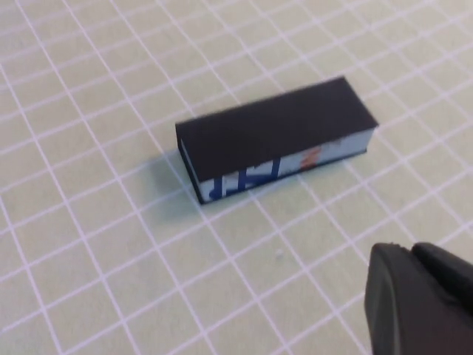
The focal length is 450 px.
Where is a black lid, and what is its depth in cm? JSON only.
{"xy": [229, 140], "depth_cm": 38.5}
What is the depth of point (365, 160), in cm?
42.4
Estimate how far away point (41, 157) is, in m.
0.414
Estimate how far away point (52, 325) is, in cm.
33.7
